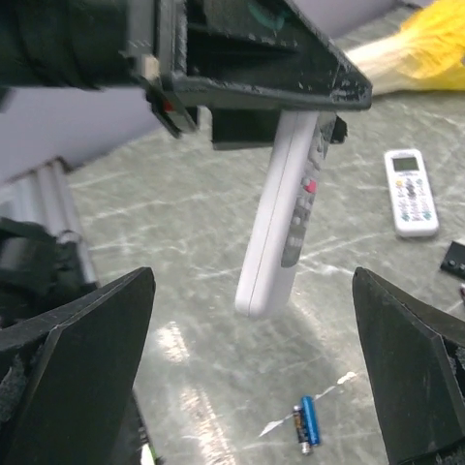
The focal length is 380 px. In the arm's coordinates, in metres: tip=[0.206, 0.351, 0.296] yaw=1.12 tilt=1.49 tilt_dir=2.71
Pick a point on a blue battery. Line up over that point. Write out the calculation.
Blue battery: at (306, 401)
Going straight down, the gripper lands at: (262, 303)
Error right in the image ≈ -0.005 m (measured in the arm's xy plane; from this camera angle, the point appears right of the landing spot)
Error up in the image ≈ 0.009 m (measured in the arm's xy plane; from this camera angle, the point appears below the landing spot)
Image right, in the arm's axes = (cos(yaw), sin(yaw)) = (cos(1.12), sin(1.12)) = (0.436, 0.900)
Image up, in the arm's axes = (-sin(yaw), cos(yaw)) = (-0.900, 0.436)
Move = error right · image right + error up · image up = -0.005 · (0.436, 0.900) + 0.009 · (-0.900, 0.436) = (-0.010, -0.001) m
Target = tip + move = (0.206, 0.351) + (-0.010, -0.001) = (0.196, 0.350) m
Length of the move = √((-0.010)² + (-0.001)²) = 0.010 m
Lined up already (within 0.02 m)? 0.010 < 0.02, so yes
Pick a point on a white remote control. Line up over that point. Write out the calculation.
White remote control: at (299, 147)
Going straight down, the gripper lands at: (262, 303)
Error right in the image ≈ 0.023 m
Error up in the image ≈ 0.057 m
Image right, in the arm's axes = (cos(yaw), sin(yaw)) = (cos(1.12), sin(1.12)) = (0.436, 0.900)
Image up, in the arm's axes = (-sin(yaw), cos(yaw)) = (-0.900, 0.436)
Move = error right · image right + error up · image up = 0.023 · (0.436, 0.900) + 0.057 · (-0.900, 0.436) = (-0.041, 0.046) m
Target = tip + move = (0.206, 0.351) + (-0.041, 0.046) = (0.165, 0.397) m
Length of the move = √((-0.041)² + 0.046²) = 0.062 m
Lined up already (within 0.02 m)? 0.062 ≥ 0.02, so no
